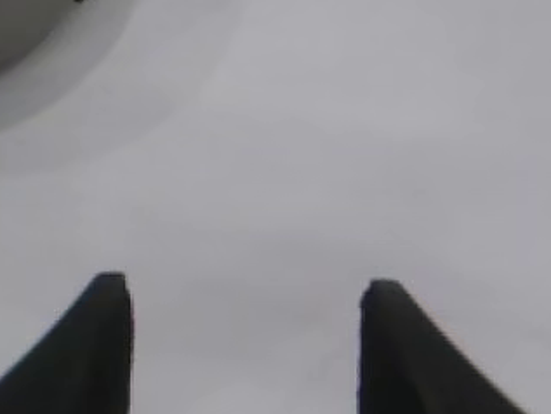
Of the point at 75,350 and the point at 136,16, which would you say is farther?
the point at 136,16

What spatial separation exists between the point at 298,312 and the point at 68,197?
0.294 feet

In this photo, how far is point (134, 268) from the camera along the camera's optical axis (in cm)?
29.6

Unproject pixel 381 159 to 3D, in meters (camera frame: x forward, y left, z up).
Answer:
(0.314, -0.037, 0.017)

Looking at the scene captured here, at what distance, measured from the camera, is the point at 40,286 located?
0.295 metres

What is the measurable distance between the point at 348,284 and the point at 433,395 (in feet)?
0.649

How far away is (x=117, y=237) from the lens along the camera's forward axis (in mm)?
302

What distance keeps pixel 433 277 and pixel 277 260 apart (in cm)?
5.1

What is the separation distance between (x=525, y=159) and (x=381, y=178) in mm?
51

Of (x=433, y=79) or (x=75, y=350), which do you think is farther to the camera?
(x=433, y=79)

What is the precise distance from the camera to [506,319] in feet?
0.935

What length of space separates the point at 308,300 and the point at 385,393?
7.14 inches

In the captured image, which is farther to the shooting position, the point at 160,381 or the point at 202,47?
the point at 202,47

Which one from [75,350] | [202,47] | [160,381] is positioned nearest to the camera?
[75,350]

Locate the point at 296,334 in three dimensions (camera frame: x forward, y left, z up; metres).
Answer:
(0.284, -0.006, -0.039)

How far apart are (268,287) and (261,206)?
0.030 metres

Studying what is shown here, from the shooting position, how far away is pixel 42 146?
1.051 ft

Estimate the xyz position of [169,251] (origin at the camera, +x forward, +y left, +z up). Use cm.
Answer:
(29.9, 3.5, -1.5)

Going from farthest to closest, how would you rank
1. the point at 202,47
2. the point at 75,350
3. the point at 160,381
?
the point at 202,47
the point at 160,381
the point at 75,350

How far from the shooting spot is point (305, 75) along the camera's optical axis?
13.09 inches

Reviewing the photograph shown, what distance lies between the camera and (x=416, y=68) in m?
0.332

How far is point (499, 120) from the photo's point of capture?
32.0cm

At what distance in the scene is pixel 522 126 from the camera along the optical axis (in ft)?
1.046
